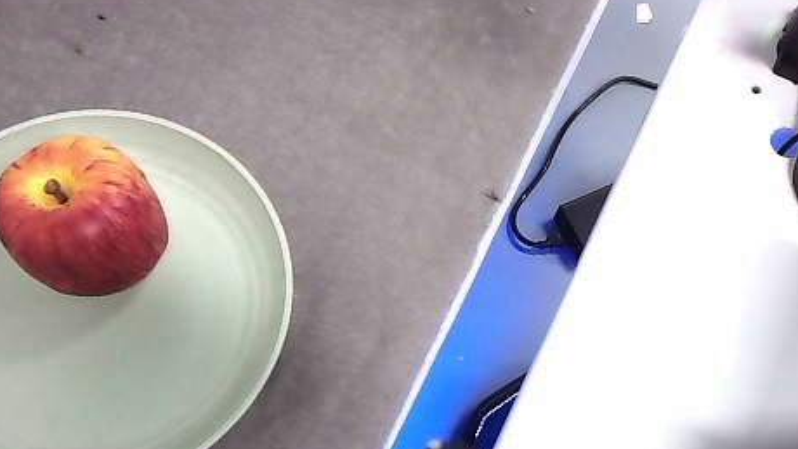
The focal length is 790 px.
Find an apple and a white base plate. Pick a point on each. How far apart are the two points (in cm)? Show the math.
Apple: pixel (80, 215), depth ≈ 33.2 cm
White base plate: pixel (748, 344), depth ≈ 42.8 cm
Gap in the image plane ≈ 32.2 cm
Depth gap = 42.8 - 33.2 = 9.6 cm
Total distance = sqrt(gap in the image plane^2 + depth gap^2) = sqrt(32.2^2 + 9.6^2) = 33.6 cm
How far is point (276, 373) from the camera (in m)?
0.404
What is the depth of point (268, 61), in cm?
45.3
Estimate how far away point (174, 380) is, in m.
0.391
